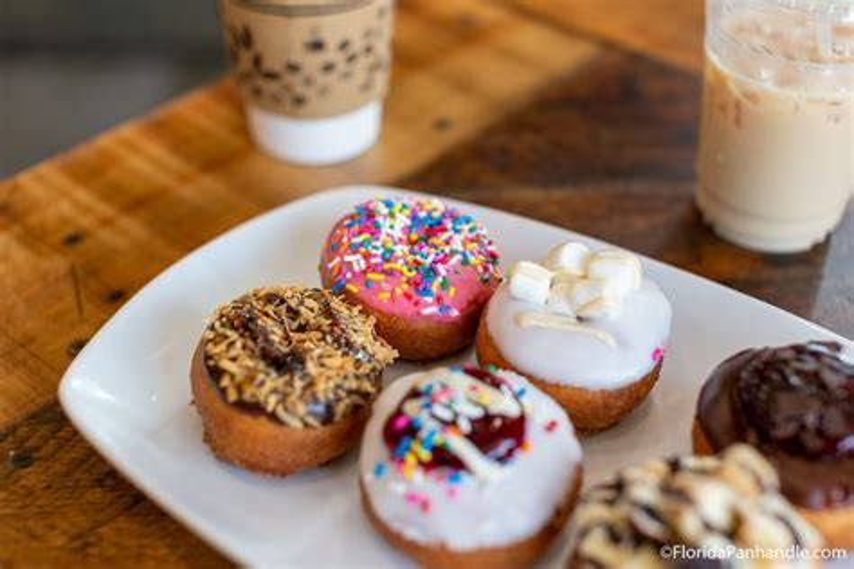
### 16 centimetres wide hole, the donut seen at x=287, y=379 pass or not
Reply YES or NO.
YES

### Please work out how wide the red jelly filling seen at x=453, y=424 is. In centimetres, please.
4.4 centimetres

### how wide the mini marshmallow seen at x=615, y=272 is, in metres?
0.015 metres

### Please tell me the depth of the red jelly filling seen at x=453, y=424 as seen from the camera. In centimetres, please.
51.7 centimetres

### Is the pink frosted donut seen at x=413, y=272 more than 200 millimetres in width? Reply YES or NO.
NO

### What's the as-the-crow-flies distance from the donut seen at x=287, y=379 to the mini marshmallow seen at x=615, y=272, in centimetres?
12.0 centimetres

